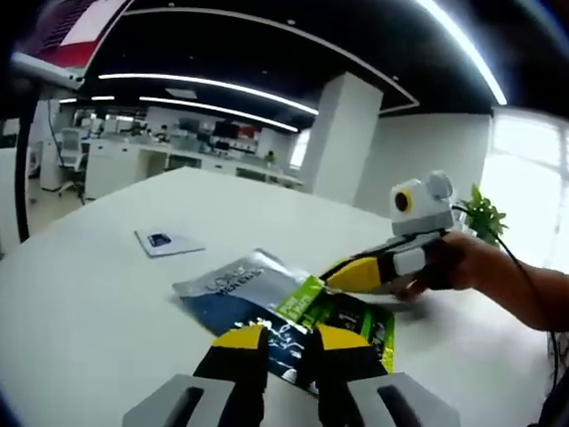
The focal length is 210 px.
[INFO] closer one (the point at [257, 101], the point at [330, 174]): the point at [330, 174]
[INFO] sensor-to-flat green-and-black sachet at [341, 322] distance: 0.5 feet
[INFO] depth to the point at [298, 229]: 1.3 feet
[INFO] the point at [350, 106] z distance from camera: 8.7 feet
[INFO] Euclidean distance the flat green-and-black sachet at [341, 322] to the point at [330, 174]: 9.3 feet
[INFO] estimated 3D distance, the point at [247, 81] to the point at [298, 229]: 14.9 feet
